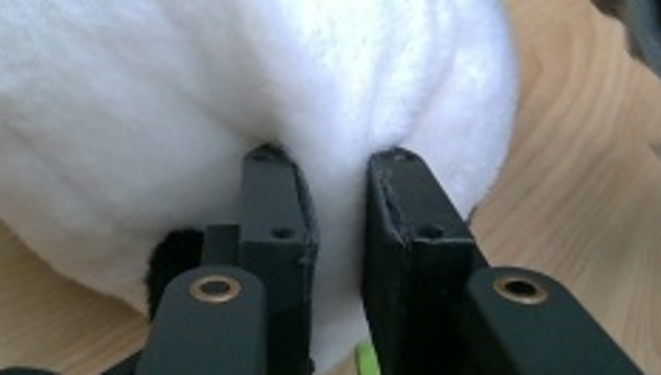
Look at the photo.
[request] is the white fur seen at (234,58) closer than 13 centimetres to the camera
Options: No | Yes
[reply] Yes
[request] Which is closer: the surface at (18,208), the surface at (219,328)?
Options: the surface at (219,328) | the surface at (18,208)
[reply] the surface at (219,328)
[request] How far does the camera sit from the surface at (608,299)?
Options: 7 centimetres | 28 centimetres | 3 centimetres | 14 centimetres
[reply] 28 centimetres
[request] Quick one: depth of the surface at (441,305)?
Options: 12 centimetres | 8 centimetres
[reply] 8 centimetres
